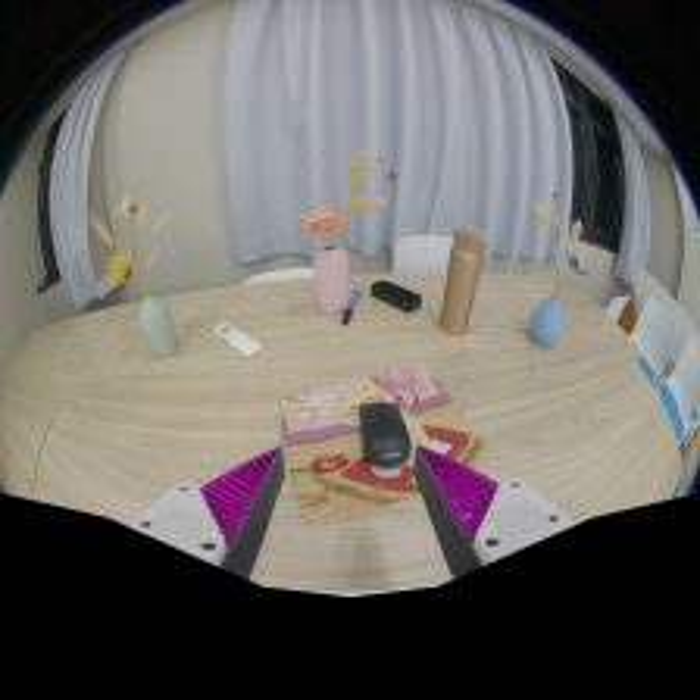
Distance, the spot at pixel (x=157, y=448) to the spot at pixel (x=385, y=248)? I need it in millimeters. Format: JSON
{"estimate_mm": 1119}
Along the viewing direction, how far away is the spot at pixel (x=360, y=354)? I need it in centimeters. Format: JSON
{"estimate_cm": 49.4}
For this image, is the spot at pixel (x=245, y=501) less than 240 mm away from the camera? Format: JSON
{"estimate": true}
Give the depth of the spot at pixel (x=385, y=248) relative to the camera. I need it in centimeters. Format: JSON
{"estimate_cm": 114.9}
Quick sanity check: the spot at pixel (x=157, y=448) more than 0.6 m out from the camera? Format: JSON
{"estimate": false}
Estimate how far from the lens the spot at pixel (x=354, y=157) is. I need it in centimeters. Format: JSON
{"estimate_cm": 85.2}
